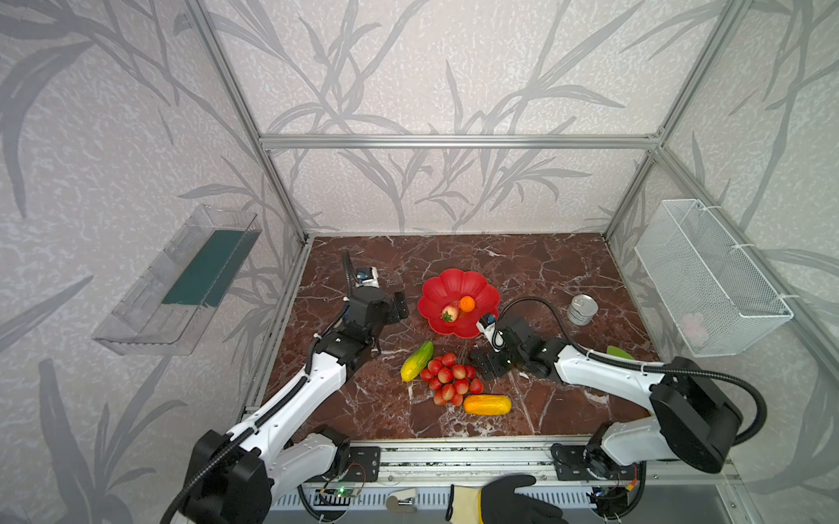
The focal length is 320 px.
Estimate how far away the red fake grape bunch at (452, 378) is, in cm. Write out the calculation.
Opposite edges: (440, 355), (463, 401)
Real size ≈ 12.9 cm
Apparent size = √((463 - 440)² + (401 - 355)²) = 51 px
Distance from the camera = focal length × real size / apparent size = 320 × 12.9 / 51 = 80.9 cm
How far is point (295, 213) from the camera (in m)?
1.178
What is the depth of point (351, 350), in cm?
57.6
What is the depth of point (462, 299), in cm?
101.2
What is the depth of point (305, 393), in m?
0.492
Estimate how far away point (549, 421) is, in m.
0.821
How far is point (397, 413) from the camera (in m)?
0.832
